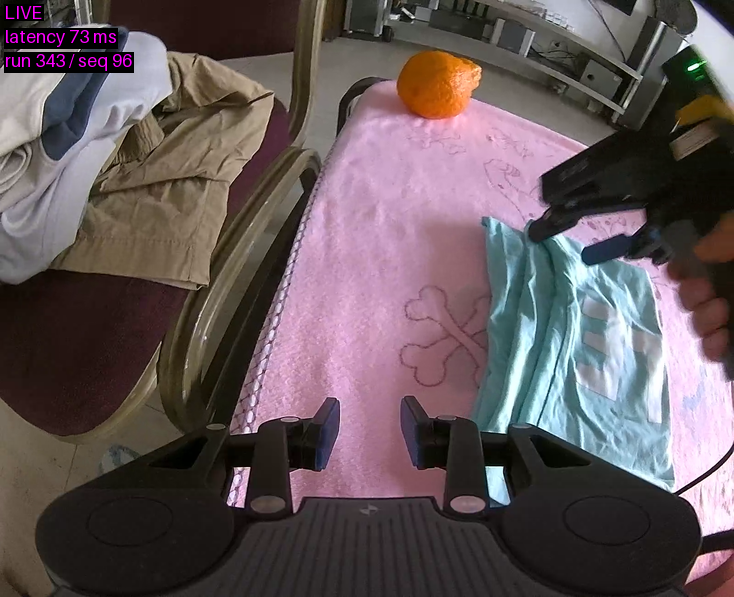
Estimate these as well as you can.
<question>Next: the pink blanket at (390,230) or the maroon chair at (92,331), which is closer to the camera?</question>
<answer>the maroon chair</answer>
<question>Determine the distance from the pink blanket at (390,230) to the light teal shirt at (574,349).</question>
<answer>17.5 cm</answer>
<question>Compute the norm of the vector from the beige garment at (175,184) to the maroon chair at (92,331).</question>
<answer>11.0 cm</answer>
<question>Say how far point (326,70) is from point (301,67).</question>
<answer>132.9 cm</answer>
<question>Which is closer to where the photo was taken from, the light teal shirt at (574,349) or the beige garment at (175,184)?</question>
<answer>the beige garment</answer>
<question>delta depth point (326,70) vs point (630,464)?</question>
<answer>106.5 cm</answer>
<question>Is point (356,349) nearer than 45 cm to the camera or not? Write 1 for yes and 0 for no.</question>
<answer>1</answer>
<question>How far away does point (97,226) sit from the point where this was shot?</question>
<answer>15.9 cm</answer>
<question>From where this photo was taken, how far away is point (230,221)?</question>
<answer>22.8 cm</answer>
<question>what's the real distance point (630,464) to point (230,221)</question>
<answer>35.8 cm</answer>
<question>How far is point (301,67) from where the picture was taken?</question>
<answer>28.8 cm</answer>
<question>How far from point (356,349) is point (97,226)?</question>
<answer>19.1 cm</answer>
